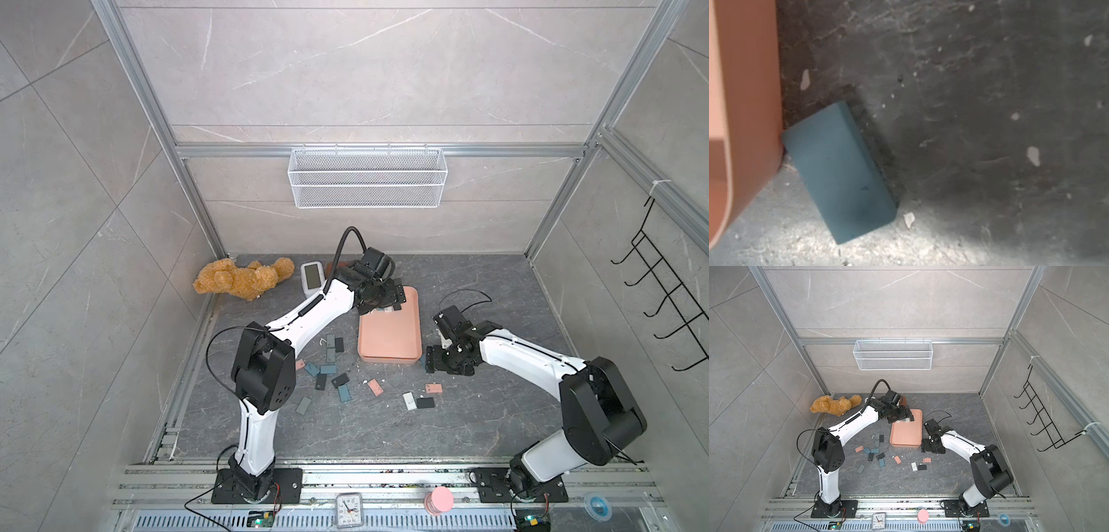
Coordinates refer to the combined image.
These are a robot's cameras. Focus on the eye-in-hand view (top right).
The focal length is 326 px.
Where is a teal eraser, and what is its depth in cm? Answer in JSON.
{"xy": [840, 172], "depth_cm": 11.6}
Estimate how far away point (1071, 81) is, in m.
0.109
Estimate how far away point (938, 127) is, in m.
0.118
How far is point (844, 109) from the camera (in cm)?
11.4
